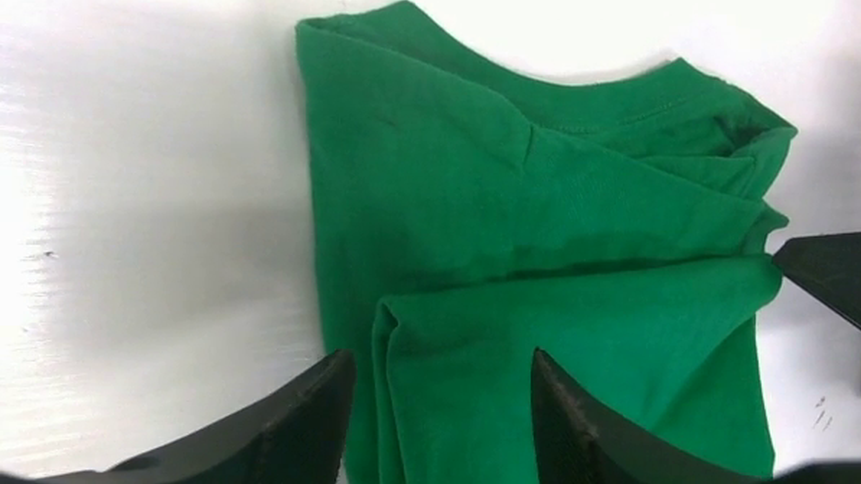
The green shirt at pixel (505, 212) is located 62 millimetres from the end effector's fingertips.
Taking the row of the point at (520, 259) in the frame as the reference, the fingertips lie below it.
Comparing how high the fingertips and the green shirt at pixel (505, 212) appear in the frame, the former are lower.
